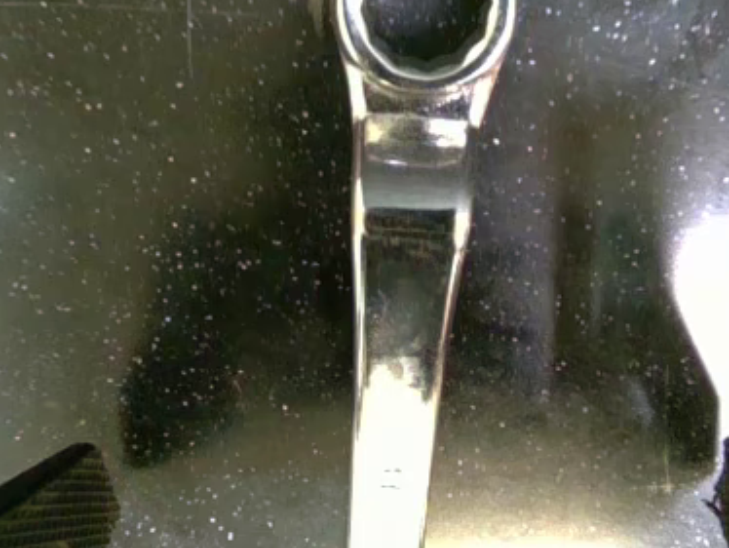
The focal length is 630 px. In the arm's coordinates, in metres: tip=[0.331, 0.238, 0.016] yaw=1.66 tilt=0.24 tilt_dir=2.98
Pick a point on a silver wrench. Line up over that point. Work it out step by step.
Silver wrench: pixel (420, 104)
Where the gripper would land: (401, 471)
Offset right in the image ≈ 0.002 m
Offset up in the image ≈ 0.056 m
Image right, in the arm's axes = (cos(yaw), sin(yaw)) = (cos(1.66), sin(1.66)) = (-0.089, 0.996)
Image up, in the arm's axes = (-sin(yaw), cos(yaw)) = (-0.996, -0.089)
Move = offset right * image right + offset up * image up = 0.002 * (-0.089, 0.996) + 0.056 * (-0.996, -0.089) = (-0.056, -0.003) m
Target = tip + move = (0.331, 0.238) + (-0.056, -0.003) = (0.275, 0.235) m
Length of the move = sqrt((-0.056)^2 + (-0.003)^2) = 0.056 m
Already lined up (within 0.02 m)? 0.056 >= 0.02, so no
